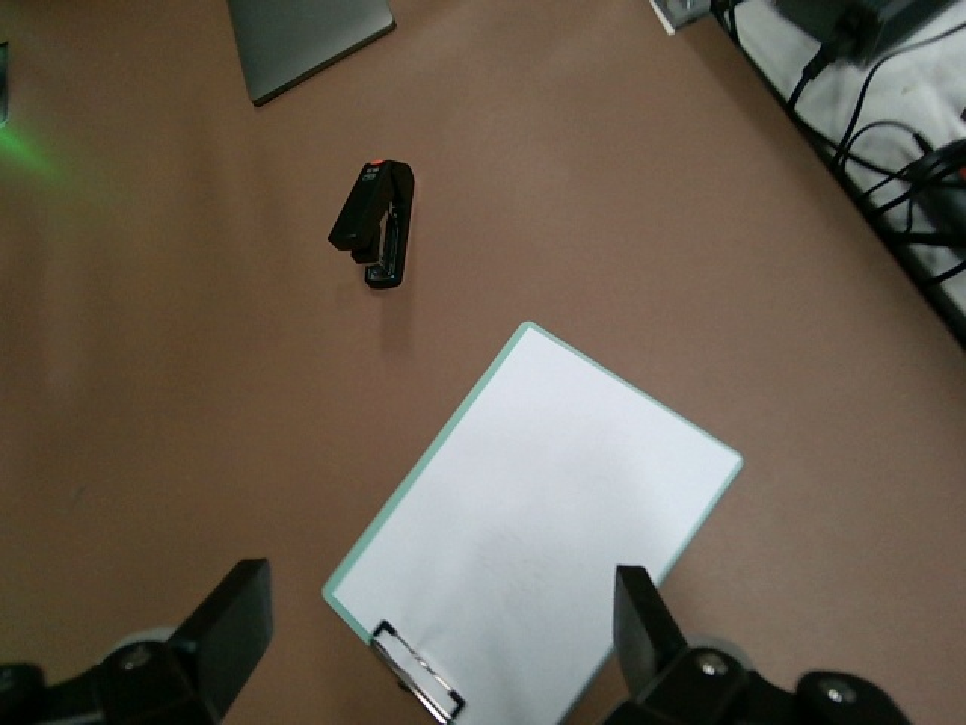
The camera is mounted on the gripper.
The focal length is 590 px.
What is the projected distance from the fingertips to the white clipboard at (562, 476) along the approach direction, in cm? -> Approximately 31.6 cm.
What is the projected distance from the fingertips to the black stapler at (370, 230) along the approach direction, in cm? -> Approximately 39.5 cm.
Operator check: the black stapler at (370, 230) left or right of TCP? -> left
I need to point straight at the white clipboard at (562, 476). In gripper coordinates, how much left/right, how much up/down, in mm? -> You'd move 77 mm to the right and 70 mm down.
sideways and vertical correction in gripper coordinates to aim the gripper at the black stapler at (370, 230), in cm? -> To line the gripper up with the black stapler at (370, 230) in its own frame, it should move 9.3 cm to the left and 14.0 cm up.
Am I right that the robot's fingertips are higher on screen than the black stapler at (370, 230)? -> No.
